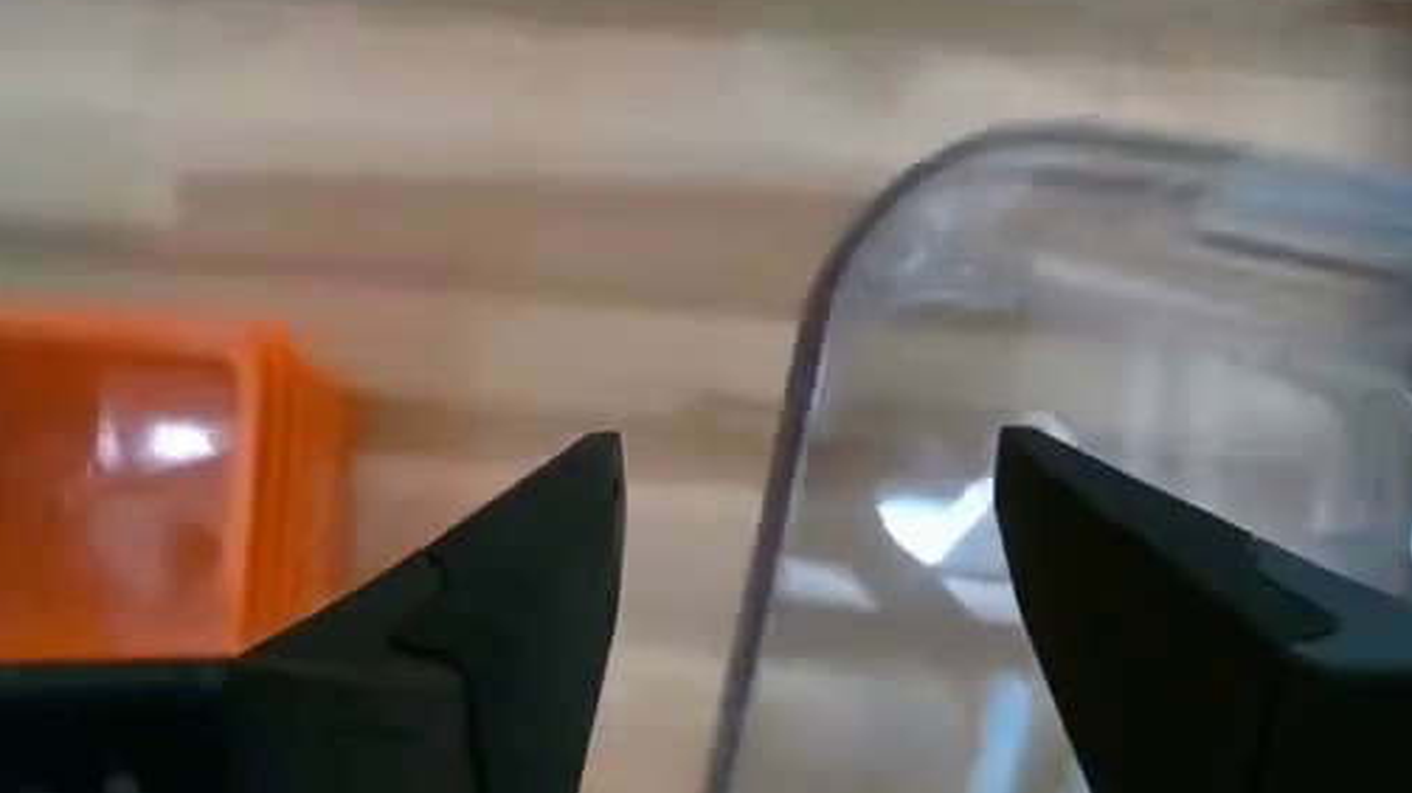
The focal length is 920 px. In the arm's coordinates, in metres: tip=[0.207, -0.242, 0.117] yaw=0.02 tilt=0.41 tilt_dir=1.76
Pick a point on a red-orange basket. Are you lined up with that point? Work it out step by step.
Red-orange basket: at (71, 479)
Spot straight below the gripper: (812, 399)
Error right in the picture ≈ -0.192 m
Error up in the picture ≈ -0.021 m
Picture right, in the arm's axes = (cos(yaw), sin(yaw)) = (cos(0.02), sin(0.02)) = (1.000, 0.020)
Picture up, in the arm's axes = (-sin(yaw), cos(yaw)) = (-0.020, 1.000)
Move = error right × picture right + error up × picture up = -0.192 × (1.000, 0.020) + (-0.021) × (-0.020, 1.000) = (-0.192, -0.025) m
New position = tip + move = (0.207, -0.242) + (-0.192, -0.025) = (0.015, -0.267) m
Length of the move = √((-0.192)² + (-0.025)²) = 0.194 m
Lined up (within 0.02 m)? 0.194 ≥ 0.02, so no
